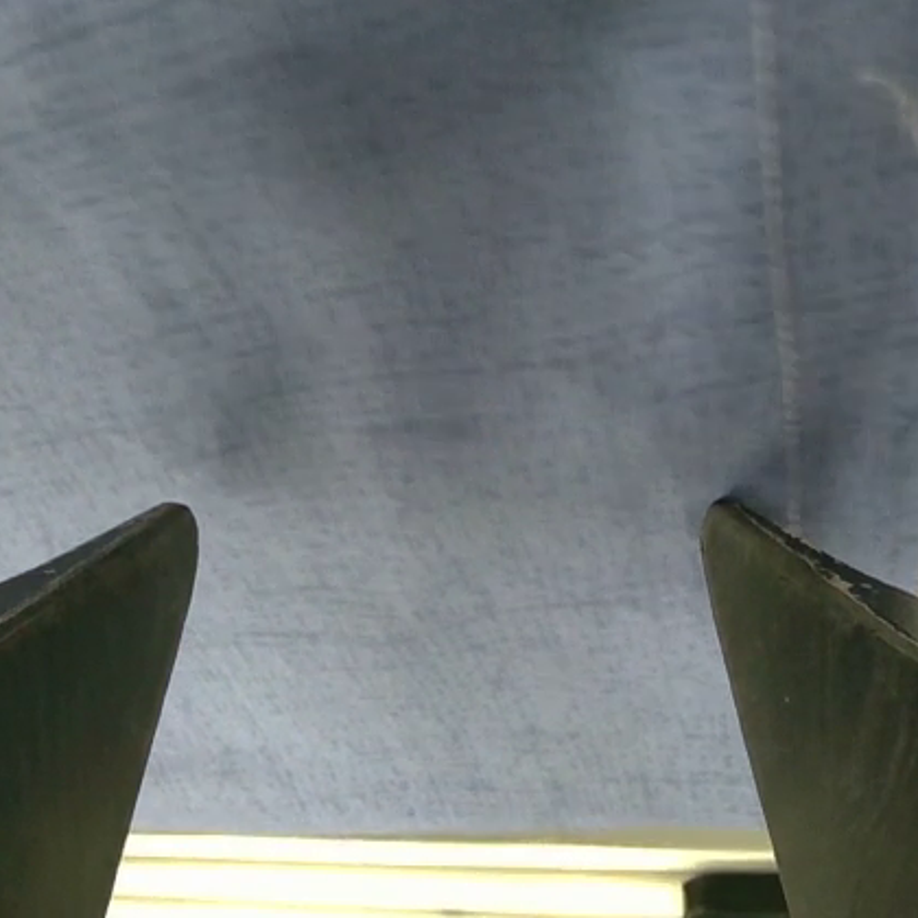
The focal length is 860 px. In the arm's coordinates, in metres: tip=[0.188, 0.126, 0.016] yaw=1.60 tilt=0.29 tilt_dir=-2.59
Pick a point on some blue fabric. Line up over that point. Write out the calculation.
Blue fabric: at (440, 228)
Going straight down, the gripper lands at: (450, 500)
Offset right in the image: about 0.000 m
Offset up in the image: about 0.054 m
Image right, in the arm's axes = (cos(yaw), sin(yaw)) = (cos(1.60), sin(1.60)) = (-0.029, 1.000)
Image up, in the arm's axes = (-sin(yaw), cos(yaw)) = (-1.000, -0.029)
Move = offset right * image right + offset up * image up = 0.000 * (-0.029, 1.000) + 0.054 * (-1.000, -0.029) = (-0.054, -0.002) m
Target = tip + move = (0.188, 0.126) + (-0.054, -0.002) = (0.134, 0.124) m
Distance to move = sqrt((-0.054)^2 + (-0.002)^2) = 0.054 m
Lined up before the move (within 0.02 m)? 0.054 >= 0.02, so no
